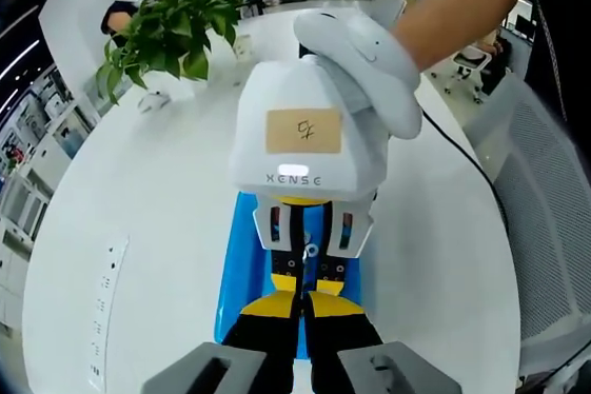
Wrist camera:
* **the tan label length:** 0.025 m
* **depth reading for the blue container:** 0.217 m
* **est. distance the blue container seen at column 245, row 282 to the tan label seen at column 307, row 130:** 0.196 m
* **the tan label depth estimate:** 0.072 m
